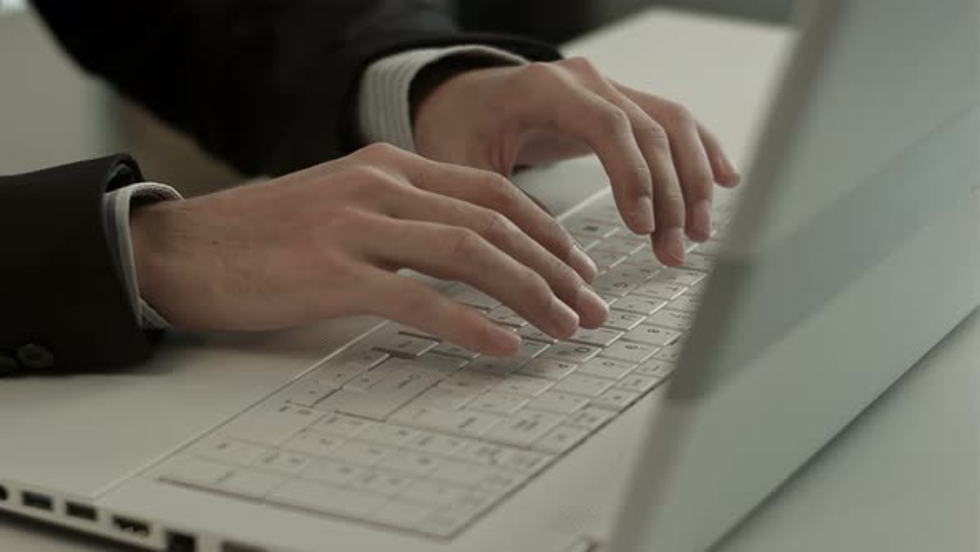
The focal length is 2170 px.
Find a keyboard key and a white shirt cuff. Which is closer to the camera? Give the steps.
Keyboard key: pixel (326, 497), depth ≈ 69.2 cm
White shirt cuff: pixel (397, 88), depth ≈ 99.8 cm
Depths: 69.2 < 99.8
Closer to the camera: keyboard key
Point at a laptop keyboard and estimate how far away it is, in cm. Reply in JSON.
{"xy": [459, 401], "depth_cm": 74.9}
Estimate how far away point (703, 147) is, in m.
0.911
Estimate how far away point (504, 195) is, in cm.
81.8
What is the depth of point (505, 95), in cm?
95.0
